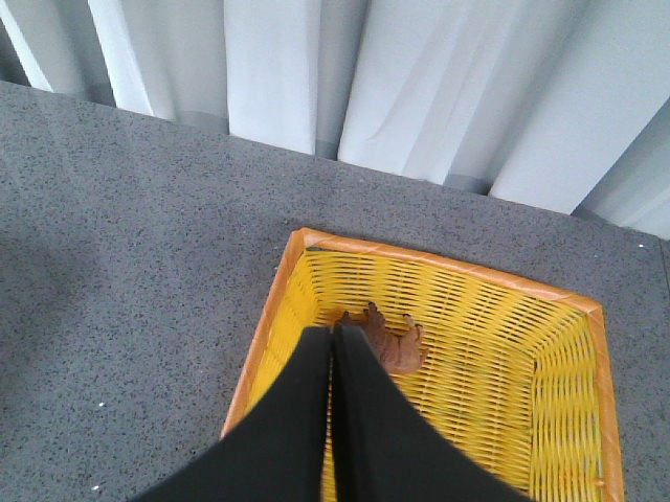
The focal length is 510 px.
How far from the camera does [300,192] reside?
566mm

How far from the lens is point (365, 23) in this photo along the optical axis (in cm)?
46.2

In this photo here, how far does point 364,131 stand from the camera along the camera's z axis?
0.547 metres

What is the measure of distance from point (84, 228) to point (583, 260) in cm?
52.0

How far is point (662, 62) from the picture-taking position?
0.408 meters

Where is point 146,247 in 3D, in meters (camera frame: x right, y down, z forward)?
(-0.182, 0.008, 0.506)

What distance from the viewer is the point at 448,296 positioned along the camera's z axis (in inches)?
18.64

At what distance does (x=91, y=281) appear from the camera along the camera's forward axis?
1.577 ft

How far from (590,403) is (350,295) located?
0.215 meters

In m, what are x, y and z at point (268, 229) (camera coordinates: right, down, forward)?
(-0.066, -0.010, 0.535)

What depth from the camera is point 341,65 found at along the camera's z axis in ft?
1.685

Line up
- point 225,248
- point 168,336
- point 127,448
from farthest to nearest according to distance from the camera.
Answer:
point 225,248 > point 168,336 > point 127,448

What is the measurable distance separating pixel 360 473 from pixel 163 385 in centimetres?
41.5

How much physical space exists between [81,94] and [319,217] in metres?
0.320

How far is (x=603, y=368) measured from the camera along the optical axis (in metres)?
0.427

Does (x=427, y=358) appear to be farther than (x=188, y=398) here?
Yes

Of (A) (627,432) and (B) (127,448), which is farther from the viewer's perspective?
(A) (627,432)

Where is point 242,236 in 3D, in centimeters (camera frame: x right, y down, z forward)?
(-9.1, -0.2, 52.7)

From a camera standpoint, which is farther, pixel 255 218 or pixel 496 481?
pixel 255 218

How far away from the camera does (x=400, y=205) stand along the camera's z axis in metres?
0.575

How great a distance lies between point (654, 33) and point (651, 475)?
0.366 m

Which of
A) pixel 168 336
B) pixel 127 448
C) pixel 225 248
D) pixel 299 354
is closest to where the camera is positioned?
pixel 299 354

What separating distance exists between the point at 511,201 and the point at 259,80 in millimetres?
312
